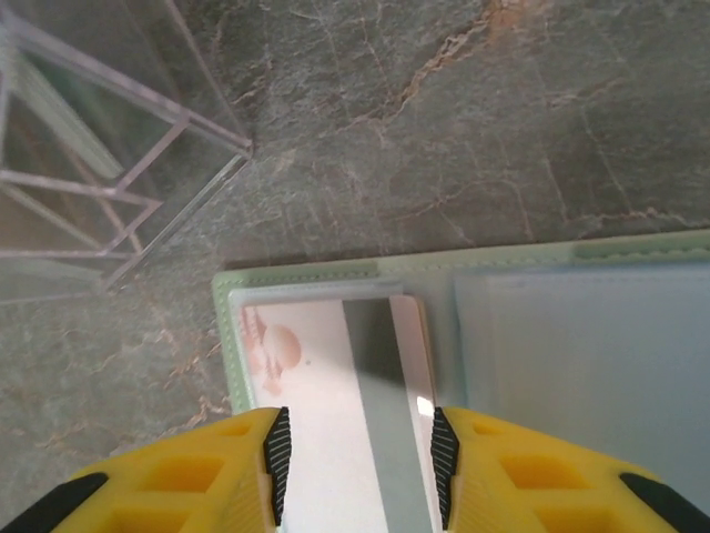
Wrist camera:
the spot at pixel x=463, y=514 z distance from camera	7.0cm.
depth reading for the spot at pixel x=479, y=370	10.0cm.
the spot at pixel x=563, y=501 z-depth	5.7cm.
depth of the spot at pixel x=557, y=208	8.7cm.
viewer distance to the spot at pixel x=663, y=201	7.8cm.
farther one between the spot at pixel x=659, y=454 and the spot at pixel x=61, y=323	The spot at pixel x=61, y=323.
